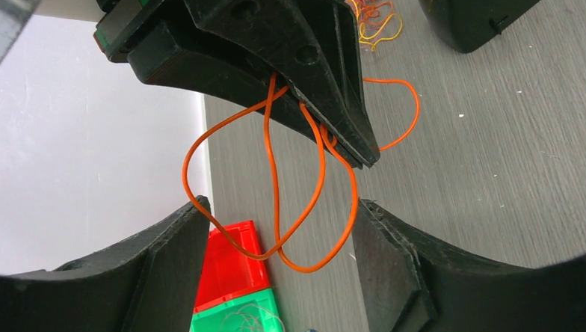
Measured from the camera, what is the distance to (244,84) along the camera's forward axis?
0.124m

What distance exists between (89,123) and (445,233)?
619 millimetres

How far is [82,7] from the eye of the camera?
0.097 meters

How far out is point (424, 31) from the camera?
1.407ft

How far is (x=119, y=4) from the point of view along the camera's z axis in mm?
97

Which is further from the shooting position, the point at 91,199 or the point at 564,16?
the point at 91,199

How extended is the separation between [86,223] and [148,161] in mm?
166

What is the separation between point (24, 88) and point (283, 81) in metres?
0.602

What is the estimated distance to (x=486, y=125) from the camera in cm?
37.3

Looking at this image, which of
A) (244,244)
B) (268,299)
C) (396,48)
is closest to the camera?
(396,48)

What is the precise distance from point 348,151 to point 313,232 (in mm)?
381

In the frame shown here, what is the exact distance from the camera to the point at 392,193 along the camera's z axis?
442mm

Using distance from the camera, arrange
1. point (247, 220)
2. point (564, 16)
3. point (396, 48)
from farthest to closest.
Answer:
point (247, 220) → point (396, 48) → point (564, 16)

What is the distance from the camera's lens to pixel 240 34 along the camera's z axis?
0.319 ft

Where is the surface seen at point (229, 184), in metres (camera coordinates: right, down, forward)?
(-0.134, 0.038, 0.676)

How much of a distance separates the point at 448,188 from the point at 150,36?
0.385 m

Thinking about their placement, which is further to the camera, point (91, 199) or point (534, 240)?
point (91, 199)

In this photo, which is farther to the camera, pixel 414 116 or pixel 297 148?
pixel 297 148

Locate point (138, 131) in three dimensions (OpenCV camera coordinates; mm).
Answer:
(-317, -70, 658)

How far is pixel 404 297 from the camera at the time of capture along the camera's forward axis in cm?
8.5

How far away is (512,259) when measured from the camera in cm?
34.8

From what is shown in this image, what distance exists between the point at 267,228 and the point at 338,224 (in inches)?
6.12

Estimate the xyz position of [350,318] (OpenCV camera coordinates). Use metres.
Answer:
(0.084, 0.221, 0.469)
